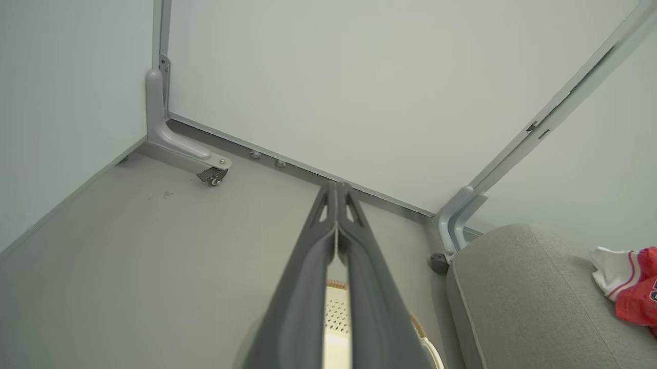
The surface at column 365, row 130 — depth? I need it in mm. 723
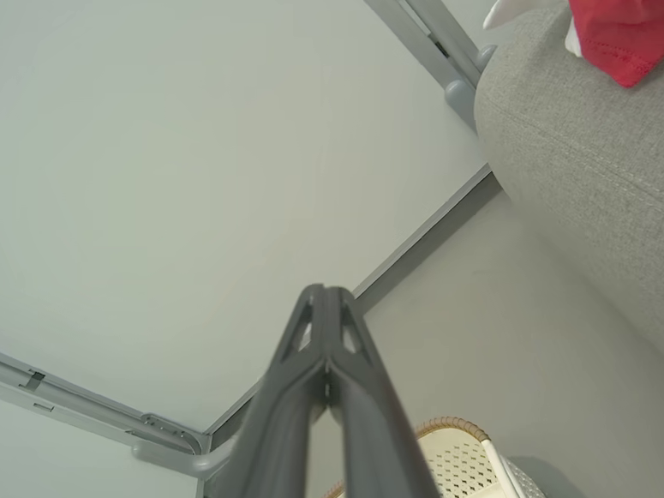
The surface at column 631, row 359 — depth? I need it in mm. 484
